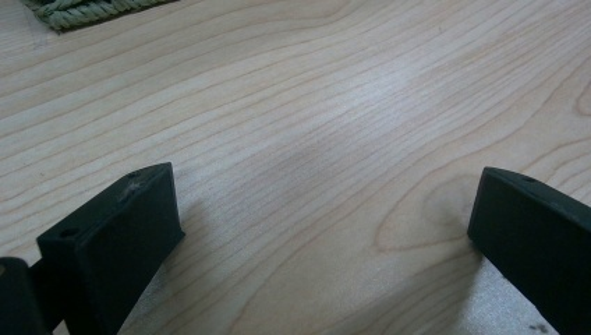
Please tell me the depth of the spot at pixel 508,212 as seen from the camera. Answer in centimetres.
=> Looks like 7.3 centimetres.
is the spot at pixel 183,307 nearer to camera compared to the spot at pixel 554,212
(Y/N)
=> N
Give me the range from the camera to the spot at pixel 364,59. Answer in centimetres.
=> Maybe 12.7 centimetres.
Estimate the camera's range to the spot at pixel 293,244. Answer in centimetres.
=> It's 9.5 centimetres away.
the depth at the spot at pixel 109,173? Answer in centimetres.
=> I'd say 10.4 centimetres.
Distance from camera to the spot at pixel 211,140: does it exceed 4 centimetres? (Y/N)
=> Y
